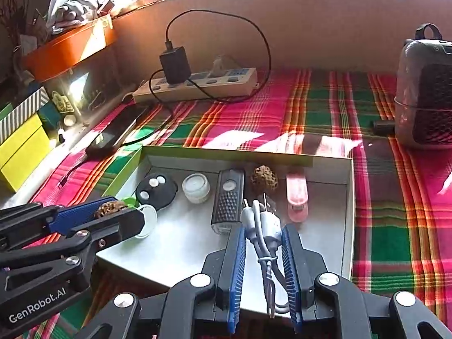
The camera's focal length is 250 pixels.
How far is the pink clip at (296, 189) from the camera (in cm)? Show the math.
Physical span ≈ 4.6 cm
Endpoints: (296, 172), (298, 222)
Span in pixels = √((298 − 296)² + (222 − 172)²) = 50 px
Depth = focal length × physical span / span in pixels = 250 × 4.6 / 50 = 23.0 cm
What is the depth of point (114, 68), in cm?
53.7
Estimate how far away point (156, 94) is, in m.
0.449
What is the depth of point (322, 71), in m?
0.468
